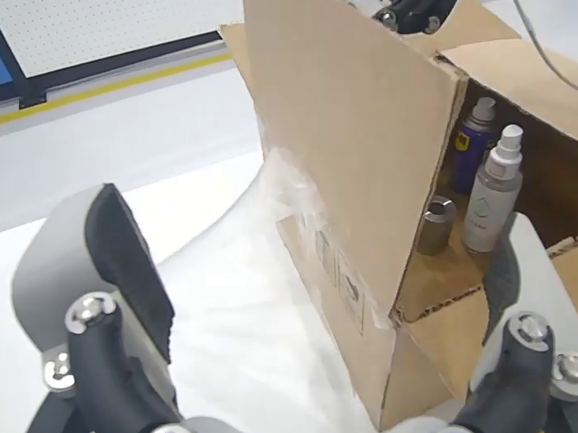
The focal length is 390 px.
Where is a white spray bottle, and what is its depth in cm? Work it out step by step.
Location: (496, 191)
Endpoints: (474, 181), (517, 196)
Apparent size = sqrt((517 - 474)**2 + (196 - 181)**2) = 46 px
Real size ~ 3.8 cm
Distance from the camera = focal length * real size / apparent size = 390 * 3.8 / 46 = 32.2 cm
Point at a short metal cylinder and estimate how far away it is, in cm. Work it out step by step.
Location: (439, 226)
Endpoints: (427, 255), (445, 197)
Apparent size = sqrt((445 - 427)**2 + (255 - 197)**2) = 61 px
Real size ~ 6.1 cm
Distance from the camera = focal length * real size / apparent size = 390 * 6.1 / 61 = 39.0 cm
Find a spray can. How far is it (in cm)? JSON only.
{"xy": [475, 134], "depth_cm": 40.3}
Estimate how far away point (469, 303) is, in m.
0.182
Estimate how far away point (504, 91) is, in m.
0.326
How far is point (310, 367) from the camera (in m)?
0.330
